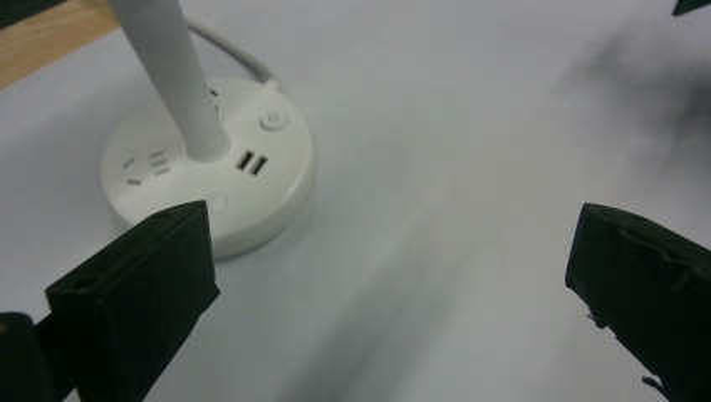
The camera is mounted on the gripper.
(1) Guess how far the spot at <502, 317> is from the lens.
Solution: 19.9 cm.
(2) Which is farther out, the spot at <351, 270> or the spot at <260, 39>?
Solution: The spot at <260, 39>.
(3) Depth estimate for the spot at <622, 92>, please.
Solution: 29.9 cm.
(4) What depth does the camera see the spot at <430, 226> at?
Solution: 22.4 cm.
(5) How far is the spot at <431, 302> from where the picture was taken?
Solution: 20.0 cm.
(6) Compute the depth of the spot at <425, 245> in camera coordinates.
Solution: 21.8 cm.
